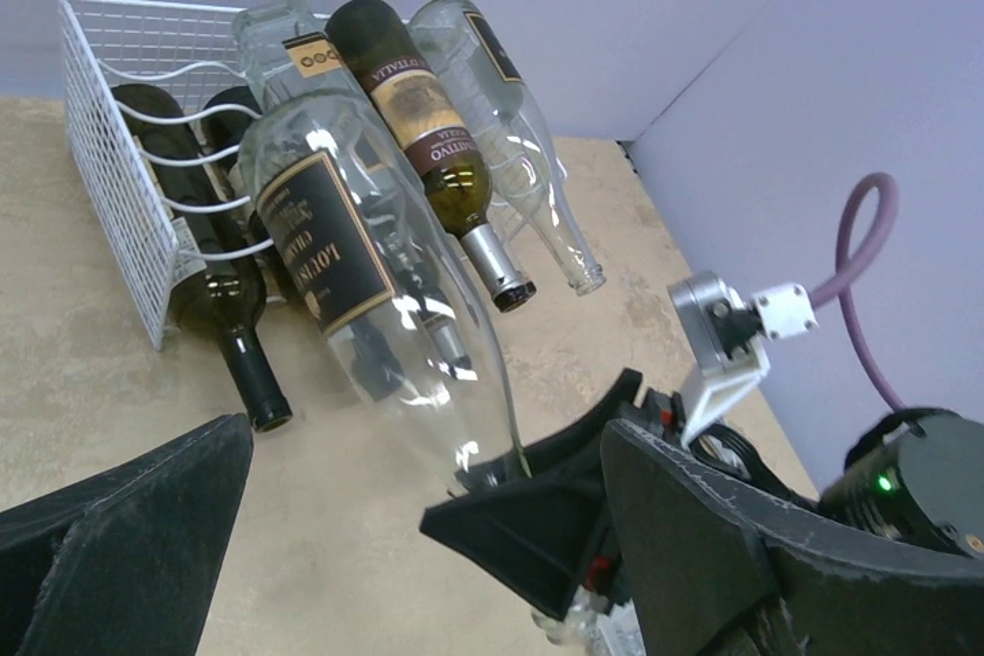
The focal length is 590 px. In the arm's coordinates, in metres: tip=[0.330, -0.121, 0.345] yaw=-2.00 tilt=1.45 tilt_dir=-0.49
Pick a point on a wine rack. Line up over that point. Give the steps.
Wine rack: pixel (146, 41)
Going straight down, the gripper lands at: (221, 612)
Gap right in the image ≈ -0.149 m
Gap up in the image ≈ 0.350 m
Image right, in the arm's axes = (cos(yaw), sin(yaw)) = (cos(-2.00), sin(-2.00)) = (-0.416, -0.909)
Image up, in the arm's axes = (-sin(yaw), cos(yaw)) = (0.909, -0.416)
Move = gap right × image right + gap up × image up = -0.149 × (-0.416, -0.909) + 0.350 × (0.909, -0.416) = (0.380, -0.010) m
Goal = tip + move = (0.330, -0.121) + (0.380, -0.010) = (0.710, -0.131) m
Length of the move = √(0.380² + (-0.010)²) = 0.380 m
Lined up to begin with (within 0.02 m)? 0.380 ≥ 0.02, so no
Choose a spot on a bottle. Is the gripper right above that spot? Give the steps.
Bottle: pixel (368, 34)
Going straight down, the gripper lands at: (221, 612)
Gap right in the image ≈ 0.000 m
Gap up in the image ≈ 0.410 m
Image right, in the arm's axes = (cos(yaw), sin(yaw)) = (cos(-2.00), sin(-2.00)) = (-0.416, -0.909)
Image up, in the arm's axes = (-sin(yaw), cos(yaw)) = (0.909, -0.416)
Move = gap right × image right + gap up × image up = 0.000 × (-0.416, -0.909) + 0.410 × (0.909, -0.416) = (0.373, -0.171) m
Goal = tip + move = (0.330, -0.121) + (0.373, -0.171) = (0.703, -0.292) m
Length of the move = √(0.373² + (-0.171)²) = 0.410 m
Lined up (within 0.02 m)? 0.410 ≥ 0.02, so no
